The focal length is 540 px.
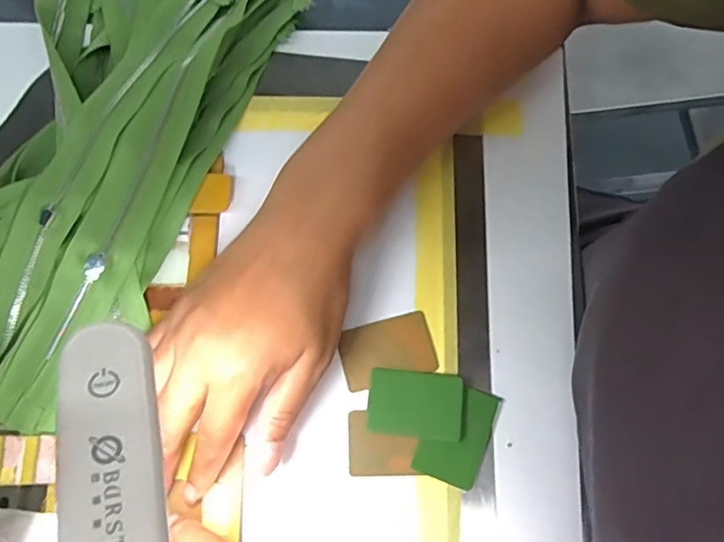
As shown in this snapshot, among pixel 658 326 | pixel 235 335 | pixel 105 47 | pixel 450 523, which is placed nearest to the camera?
pixel 658 326

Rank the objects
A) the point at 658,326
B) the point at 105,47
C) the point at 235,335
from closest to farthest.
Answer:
the point at 658,326 → the point at 235,335 → the point at 105,47

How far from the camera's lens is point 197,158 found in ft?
1.097

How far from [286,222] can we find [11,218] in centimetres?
16.0

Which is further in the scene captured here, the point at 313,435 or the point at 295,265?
the point at 313,435

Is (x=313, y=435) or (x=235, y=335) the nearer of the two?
(x=235, y=335)

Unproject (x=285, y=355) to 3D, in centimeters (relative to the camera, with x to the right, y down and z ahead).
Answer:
(-3.7, 4.0, 26.1)

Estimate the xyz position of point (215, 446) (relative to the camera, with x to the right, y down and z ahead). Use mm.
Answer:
(-72, 86, 268)

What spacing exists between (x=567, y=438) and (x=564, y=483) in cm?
2.4

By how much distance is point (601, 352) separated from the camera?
0.253 metres

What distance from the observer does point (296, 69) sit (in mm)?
357

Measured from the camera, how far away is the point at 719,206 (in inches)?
7.97

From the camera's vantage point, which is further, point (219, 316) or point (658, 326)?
point (219, 316)

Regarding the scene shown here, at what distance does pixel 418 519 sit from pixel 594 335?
0.132m

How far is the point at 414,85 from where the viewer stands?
0.280 metres

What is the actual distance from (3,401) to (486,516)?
0.266 m

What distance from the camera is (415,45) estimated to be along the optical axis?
10.98 inches

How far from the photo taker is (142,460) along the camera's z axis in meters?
0.165

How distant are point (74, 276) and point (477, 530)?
0.840ft

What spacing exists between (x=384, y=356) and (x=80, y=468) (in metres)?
0.178

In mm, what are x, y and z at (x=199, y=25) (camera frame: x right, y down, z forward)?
(-104, -157, 347)

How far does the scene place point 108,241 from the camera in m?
0.302

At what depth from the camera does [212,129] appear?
1.121 ft
